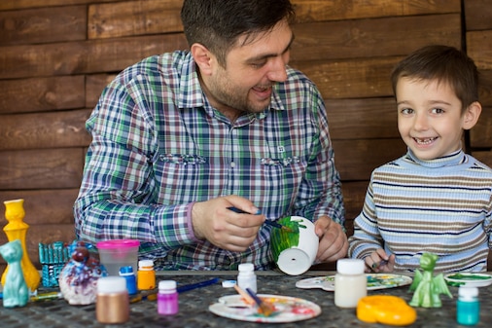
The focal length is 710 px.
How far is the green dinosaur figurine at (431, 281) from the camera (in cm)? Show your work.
Edge pixels: (428, 252), (428, 308)
Physical span ≈ 9.8 cm
Apparent span = 308 - 252 = 56 px
Depth = focal length · physical span / apparent span = 710 · 9.8 / 56 = 124.3 cm
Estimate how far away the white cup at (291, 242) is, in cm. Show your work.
Edge pixels: (294, 216), (294, 276)
Physical span ≈ 14.1 cm
Apparent span = 276 - 216 = 60 px
Depth = focal length · physical span / apparent span = 710 · 14.1 / 60 = 166.8 cm
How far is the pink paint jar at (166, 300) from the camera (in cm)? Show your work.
Edge pixels: (166, 280), (167, 315)
Physical span ≈ 6.1 cm
Apparent span = √((167 - 166)² + (315 - 280)²) = 35 px
Depth = focal length · physical span / apparent span = 710 · 6.1 / 35 = 123.7 cm
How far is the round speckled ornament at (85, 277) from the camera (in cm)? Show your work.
Edge pixels: (82, 241), (82, 305)
Physical span ≈ 11.8 cm
Apparent span = 305 - 241 = 64 px
Depth = focal length · physical span / apparent span = 710 · 11.8 / 64 = 130.9 cm
